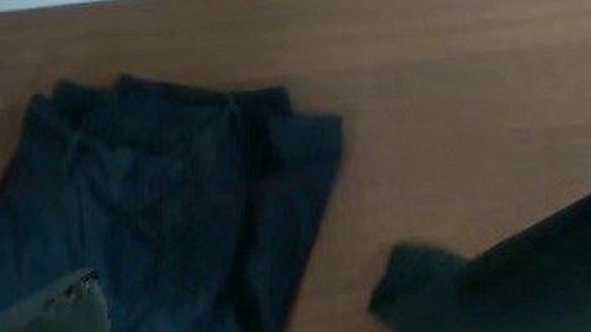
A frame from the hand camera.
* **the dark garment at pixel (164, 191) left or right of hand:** left
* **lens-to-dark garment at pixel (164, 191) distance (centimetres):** 47.9
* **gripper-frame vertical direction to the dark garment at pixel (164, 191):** down
